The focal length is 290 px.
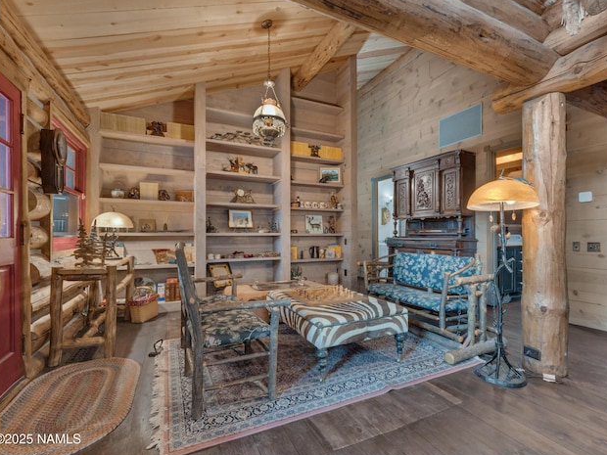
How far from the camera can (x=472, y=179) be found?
441 cm

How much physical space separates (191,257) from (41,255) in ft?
5.27

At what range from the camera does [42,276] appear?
245cm

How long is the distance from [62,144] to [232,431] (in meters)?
2.67

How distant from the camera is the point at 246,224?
4321 millimetres

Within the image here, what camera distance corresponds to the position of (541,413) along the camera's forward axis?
1.72 metres

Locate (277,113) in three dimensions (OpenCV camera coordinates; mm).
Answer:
(-288, -1262, 3260)

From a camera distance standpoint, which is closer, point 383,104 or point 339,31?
point 339,31

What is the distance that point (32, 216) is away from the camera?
2373mm

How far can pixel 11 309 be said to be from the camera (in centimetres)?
198

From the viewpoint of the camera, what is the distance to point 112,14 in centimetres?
209

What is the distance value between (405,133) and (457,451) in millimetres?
5293

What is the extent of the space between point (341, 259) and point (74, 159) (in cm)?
380

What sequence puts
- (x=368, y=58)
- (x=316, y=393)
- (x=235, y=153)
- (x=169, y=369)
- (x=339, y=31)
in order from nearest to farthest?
(x=316, y=393) < (x=169, y=369) < (x=339, y=31) < (x=235, y=153) < (x=368, y=58)

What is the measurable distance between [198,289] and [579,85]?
419 centimetres

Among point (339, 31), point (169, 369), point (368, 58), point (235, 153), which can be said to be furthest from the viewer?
point (368, 58)

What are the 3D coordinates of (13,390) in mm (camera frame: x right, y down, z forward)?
(-1850, 1042, 1901)

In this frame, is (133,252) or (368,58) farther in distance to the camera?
(368,58)

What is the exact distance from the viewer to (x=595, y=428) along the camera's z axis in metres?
1.59

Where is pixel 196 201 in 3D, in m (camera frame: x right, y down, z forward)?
(-1.39, -0.34, 3.82)

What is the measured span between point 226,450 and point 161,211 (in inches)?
131

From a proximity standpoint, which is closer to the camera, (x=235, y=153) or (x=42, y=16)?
(x=42, y=16)

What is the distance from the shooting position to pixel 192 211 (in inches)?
165
